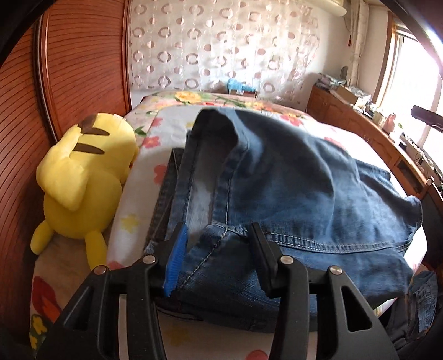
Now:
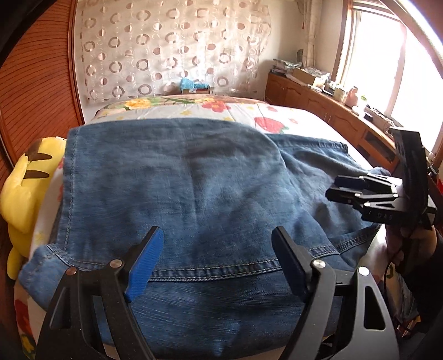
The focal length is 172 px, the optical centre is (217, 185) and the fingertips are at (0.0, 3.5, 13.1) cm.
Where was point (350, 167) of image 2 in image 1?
[393, 193]
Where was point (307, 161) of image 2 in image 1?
[367, 183]
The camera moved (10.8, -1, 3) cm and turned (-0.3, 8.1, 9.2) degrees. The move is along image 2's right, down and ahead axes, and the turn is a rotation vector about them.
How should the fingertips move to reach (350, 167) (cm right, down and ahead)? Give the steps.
Match in image 1: (393, 193)
Lens distortion: too large to triangulate
Depth by eye ≈ 23.1 cm
Right of the camera ≈ 23.2 cm
Down from the camera ≈ -3.2 cm
Offset = (right, down, depth) − fingertips = (23.2, -3.2, 23.1) − (0.0, 3.5, 13.1) = (23.2, -6.7, 10.0) cm
Would the fingertips close on that exact spot? no
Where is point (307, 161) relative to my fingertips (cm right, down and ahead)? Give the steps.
Match in image 1: (367, 183)
Lens distortion: too large to triangulate
Depth by eye ≈ 24.7 cm
Right of the camera ≈ 14.6 cm
Down from the camera ≈ -3.9 cm
Offset = (right, down, depth) − fingertips = (14.6, -3.9, 24.7) − (0.0, 3.5, 13.1) = (14.6, -7.4, 11.6) cm
Would the fingertips close on that exact spot? no
